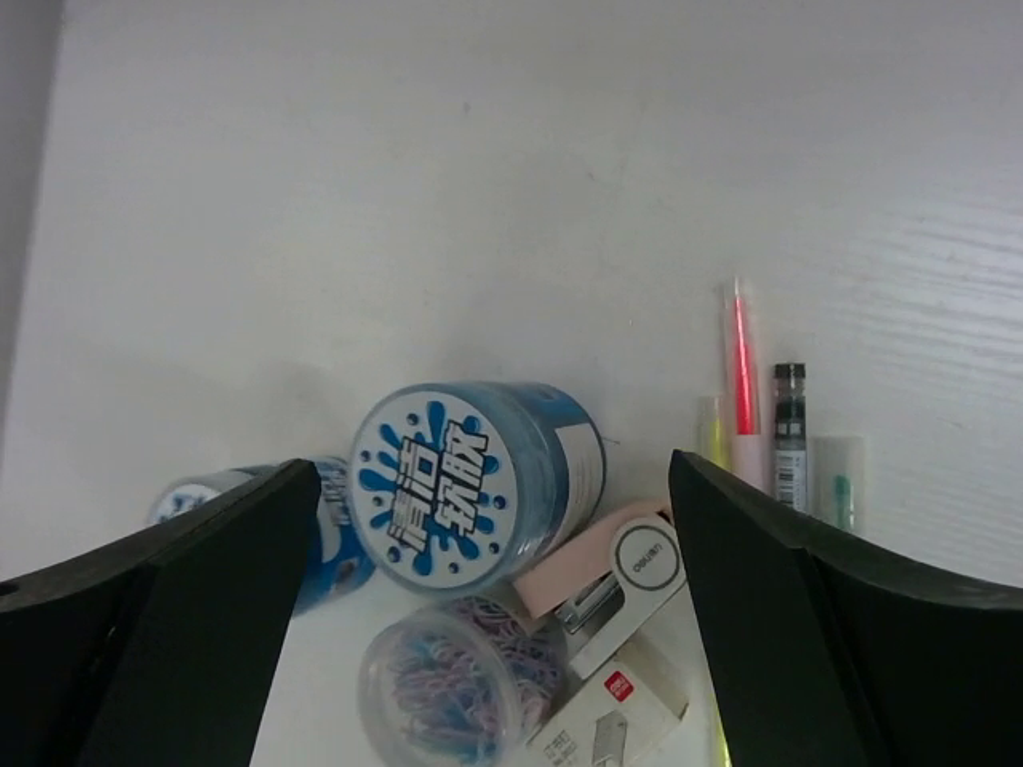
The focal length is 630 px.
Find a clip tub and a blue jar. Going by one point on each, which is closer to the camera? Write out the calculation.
Clip tub: pixel (456, 686), depth: about 21.2 cm
Blue jar: pixel (472, 481), depth: about 18.1 cm
Compare the depths: 18.1 < 21.2
Closer: blue jar
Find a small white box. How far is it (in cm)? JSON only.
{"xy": [616, 716], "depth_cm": 22.0}
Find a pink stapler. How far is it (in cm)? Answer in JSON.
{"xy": [616, 568], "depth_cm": 20.8}
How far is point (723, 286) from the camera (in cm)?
21.6
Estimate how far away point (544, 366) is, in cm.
24.5
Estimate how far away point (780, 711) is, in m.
0.09
